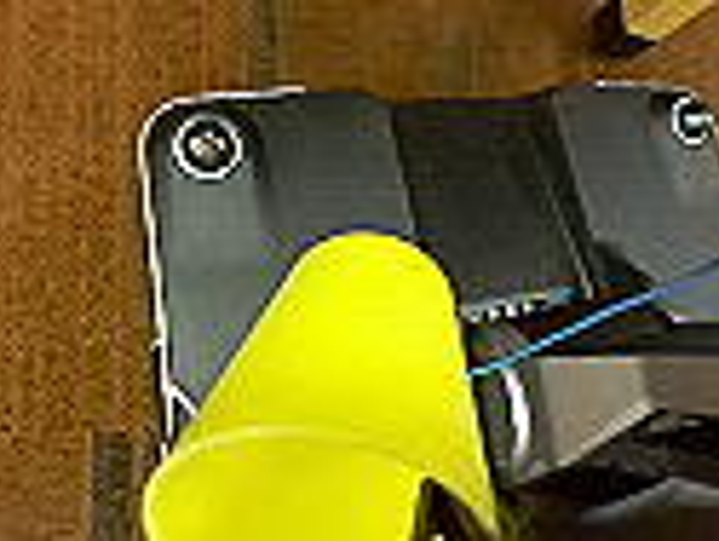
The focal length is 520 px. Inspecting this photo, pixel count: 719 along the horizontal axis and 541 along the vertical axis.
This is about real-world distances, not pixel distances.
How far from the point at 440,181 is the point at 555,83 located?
1.682 ft

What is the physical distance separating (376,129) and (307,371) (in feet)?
1.319

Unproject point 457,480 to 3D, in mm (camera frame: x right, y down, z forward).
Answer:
(18, 39, 95)

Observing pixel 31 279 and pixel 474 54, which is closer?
pixel 31 279

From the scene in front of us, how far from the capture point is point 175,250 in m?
0.424

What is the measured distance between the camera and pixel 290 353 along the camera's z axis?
5.18 inches

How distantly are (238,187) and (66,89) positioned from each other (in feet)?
1.294

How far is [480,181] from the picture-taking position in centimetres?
54.5

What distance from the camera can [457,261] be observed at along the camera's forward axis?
19.95 inches

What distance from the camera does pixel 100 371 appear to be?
655 mm

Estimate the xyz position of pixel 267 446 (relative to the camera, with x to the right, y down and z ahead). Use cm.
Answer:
(-2.3, 4.4, 13.0)

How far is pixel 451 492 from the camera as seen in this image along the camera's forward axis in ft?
0.309

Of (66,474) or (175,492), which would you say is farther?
(66,474)

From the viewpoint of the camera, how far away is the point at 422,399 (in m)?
0.118

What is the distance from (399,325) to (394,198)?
1.131 feet

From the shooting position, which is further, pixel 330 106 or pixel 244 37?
pixel 244 37

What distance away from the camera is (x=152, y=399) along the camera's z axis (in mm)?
657
